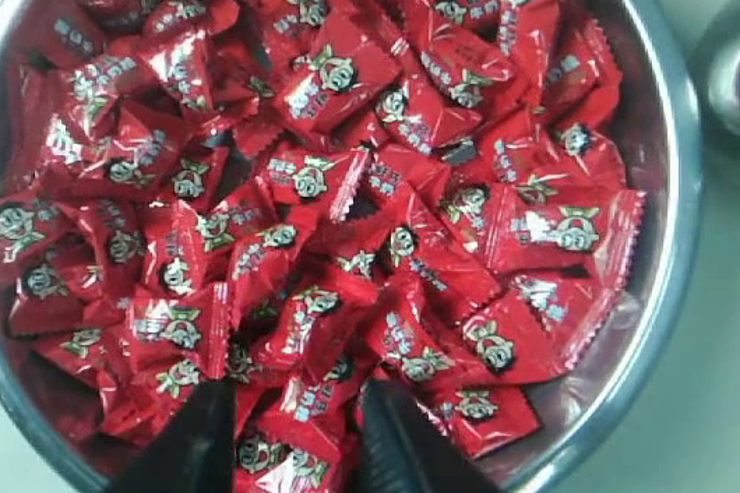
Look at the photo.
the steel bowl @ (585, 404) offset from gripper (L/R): right: 8.1 cm
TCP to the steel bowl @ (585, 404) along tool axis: 6.4 cm
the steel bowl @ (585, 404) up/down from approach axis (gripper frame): down: 3.8 cm
